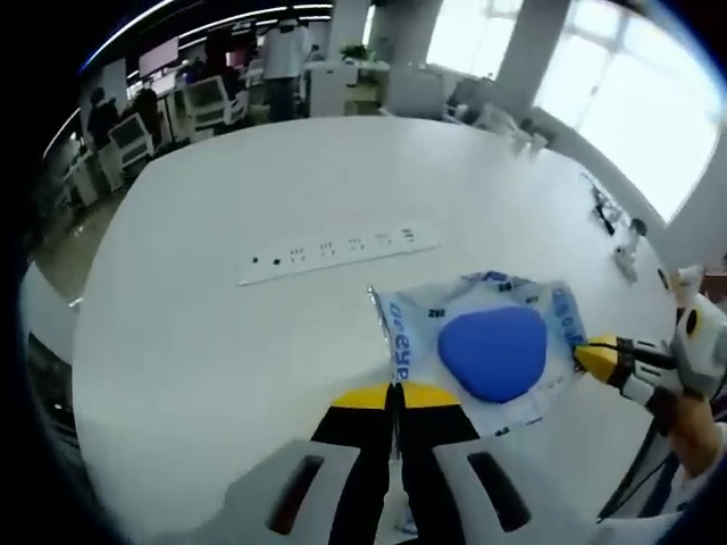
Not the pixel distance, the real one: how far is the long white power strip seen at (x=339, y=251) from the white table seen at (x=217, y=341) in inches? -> 8.0 inches
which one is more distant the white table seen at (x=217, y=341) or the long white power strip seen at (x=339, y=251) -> the long white power strip
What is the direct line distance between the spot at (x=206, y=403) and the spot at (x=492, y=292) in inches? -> 12.5 inches
